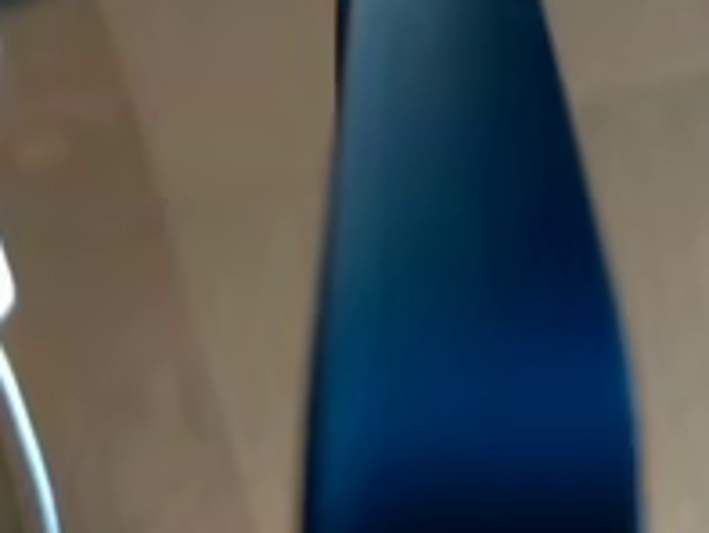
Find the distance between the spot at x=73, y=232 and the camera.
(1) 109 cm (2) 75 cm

2

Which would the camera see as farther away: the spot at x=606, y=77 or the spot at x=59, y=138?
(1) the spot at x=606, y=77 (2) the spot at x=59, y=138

1

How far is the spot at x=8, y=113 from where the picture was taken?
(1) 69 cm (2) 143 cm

1

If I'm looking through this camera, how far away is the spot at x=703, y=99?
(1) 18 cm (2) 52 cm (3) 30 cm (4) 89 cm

4

